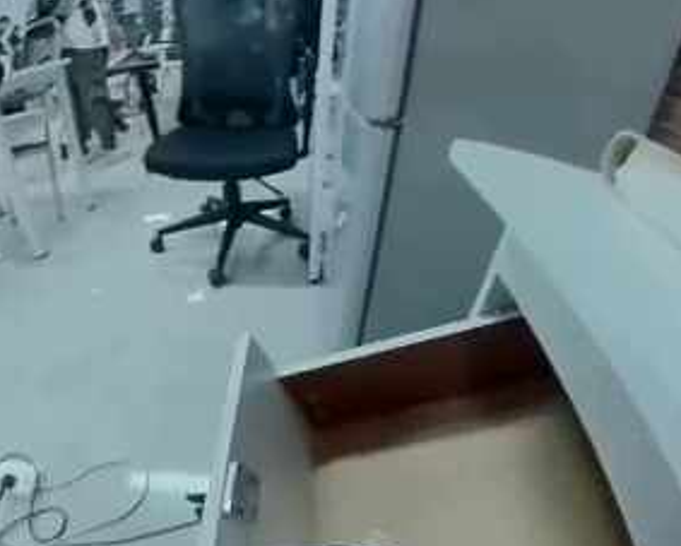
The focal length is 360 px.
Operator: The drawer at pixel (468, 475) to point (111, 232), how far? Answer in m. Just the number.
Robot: 1.805
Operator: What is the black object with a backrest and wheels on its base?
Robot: It is a black office swivel chair.
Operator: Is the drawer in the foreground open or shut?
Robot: Open
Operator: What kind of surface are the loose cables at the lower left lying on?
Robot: A pale, shiny floor
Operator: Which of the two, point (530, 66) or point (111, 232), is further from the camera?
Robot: point (111, 232)
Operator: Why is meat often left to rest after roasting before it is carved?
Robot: Resting helps the meat keep more of its juices when it is cut.
